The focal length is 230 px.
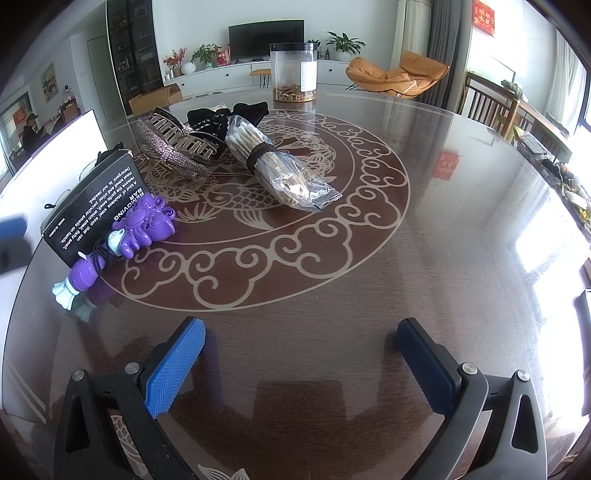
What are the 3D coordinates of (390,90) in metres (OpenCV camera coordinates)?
(0.763, -1.356, 1.422)

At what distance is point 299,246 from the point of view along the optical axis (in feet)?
0.476

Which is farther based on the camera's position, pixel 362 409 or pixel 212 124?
pixel 212 124

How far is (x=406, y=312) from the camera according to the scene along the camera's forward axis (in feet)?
0.384

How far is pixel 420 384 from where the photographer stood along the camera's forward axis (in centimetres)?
7.5

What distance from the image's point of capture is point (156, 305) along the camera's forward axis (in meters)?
0.118

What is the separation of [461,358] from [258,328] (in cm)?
11.9

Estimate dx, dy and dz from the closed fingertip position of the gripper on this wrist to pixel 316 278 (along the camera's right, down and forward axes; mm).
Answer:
(9, -21, 2)

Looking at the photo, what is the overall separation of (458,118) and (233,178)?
573 mm

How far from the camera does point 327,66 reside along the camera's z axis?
2.113 meters

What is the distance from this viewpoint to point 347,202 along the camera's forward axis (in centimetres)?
17.2

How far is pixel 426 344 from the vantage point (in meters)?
0.078

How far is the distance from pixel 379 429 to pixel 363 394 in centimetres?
2.1

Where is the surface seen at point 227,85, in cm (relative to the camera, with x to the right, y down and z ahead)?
(-95.6, -222.9, 229.9)

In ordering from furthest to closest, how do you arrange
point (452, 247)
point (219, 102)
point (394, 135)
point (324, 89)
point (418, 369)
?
1. point (324, 89)
2. point (219, 102)
3. point (394, 135)
4. point (452, 247)
5. point (418, 369)

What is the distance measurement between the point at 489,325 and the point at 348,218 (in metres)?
0.130

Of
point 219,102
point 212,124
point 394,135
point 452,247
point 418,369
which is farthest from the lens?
point 219,102

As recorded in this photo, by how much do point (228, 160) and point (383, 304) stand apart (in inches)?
7.72

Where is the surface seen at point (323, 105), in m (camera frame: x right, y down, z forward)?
(0.042, -0.261, 0.338)

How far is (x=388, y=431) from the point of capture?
7.9 centimetres

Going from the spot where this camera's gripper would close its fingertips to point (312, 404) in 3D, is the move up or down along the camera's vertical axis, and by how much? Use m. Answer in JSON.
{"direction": "down", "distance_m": 0.035}

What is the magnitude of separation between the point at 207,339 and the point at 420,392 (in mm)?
116

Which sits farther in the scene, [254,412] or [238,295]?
[238,295]

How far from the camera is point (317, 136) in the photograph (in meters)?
0.248

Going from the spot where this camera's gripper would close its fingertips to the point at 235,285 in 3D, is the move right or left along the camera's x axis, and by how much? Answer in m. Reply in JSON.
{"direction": "left", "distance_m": 0.038}

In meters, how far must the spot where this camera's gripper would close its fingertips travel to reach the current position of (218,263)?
0.060

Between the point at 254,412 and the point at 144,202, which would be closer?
the point at 254,412
